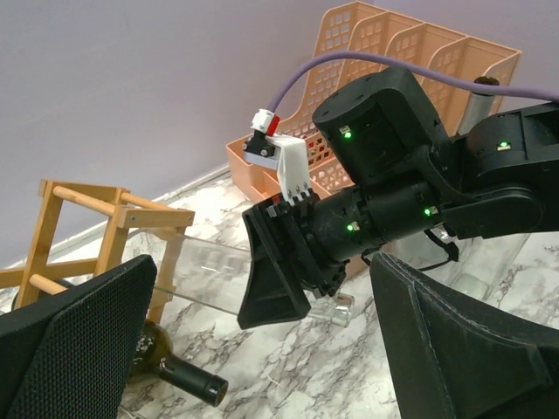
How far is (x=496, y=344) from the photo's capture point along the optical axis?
0.07 metres

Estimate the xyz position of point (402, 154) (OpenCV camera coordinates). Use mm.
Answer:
(84, -37, 260)

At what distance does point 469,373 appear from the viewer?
0.249ft

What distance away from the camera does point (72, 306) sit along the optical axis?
3.54 inches

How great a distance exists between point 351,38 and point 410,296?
2.078 feet

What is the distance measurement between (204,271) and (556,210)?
12.93 inches

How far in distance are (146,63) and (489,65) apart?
0.53 meters

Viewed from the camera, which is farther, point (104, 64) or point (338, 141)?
point (104, 64)

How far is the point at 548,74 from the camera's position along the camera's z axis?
2.064ft

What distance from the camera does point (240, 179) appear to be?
28.93 inches

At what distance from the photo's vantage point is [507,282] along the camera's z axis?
0.57 metres

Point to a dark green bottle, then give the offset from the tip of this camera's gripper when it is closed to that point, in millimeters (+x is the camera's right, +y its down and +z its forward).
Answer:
(169,367), offset (-115, 155, 267)

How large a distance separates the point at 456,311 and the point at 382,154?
0.613 ft

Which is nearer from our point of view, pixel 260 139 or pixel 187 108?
pixel 260 139

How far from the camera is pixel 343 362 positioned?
19.65 inches

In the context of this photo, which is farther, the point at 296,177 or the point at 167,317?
the point at 167,317

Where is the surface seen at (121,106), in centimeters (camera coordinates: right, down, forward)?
(-25.8, -16.9, 61.8)

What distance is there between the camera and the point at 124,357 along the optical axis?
0.391ft
